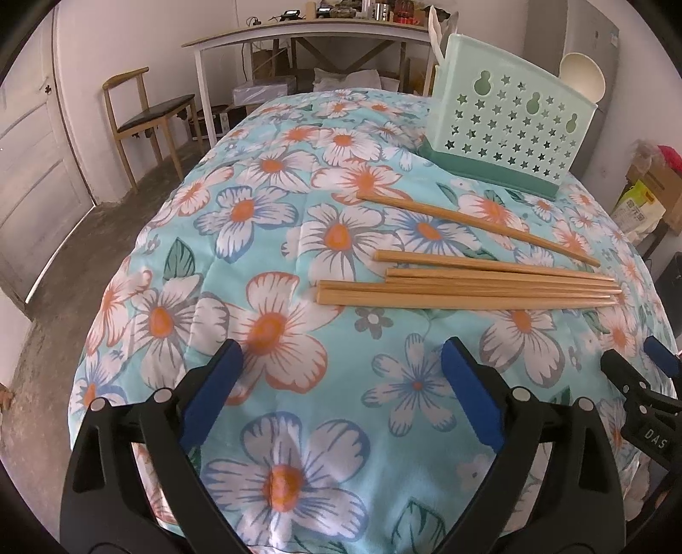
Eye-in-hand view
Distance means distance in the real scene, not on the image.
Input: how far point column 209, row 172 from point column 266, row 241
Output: ~10.0 cm
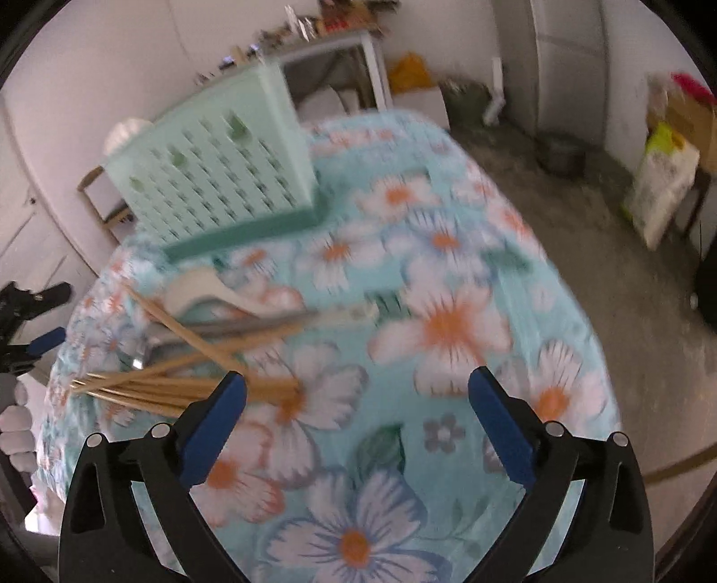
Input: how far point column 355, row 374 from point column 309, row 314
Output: ~4.8 cm
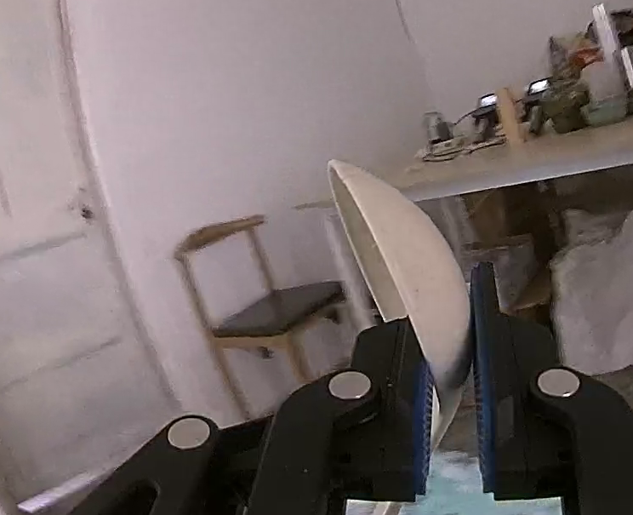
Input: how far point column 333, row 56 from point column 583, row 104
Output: ~139.0 cm
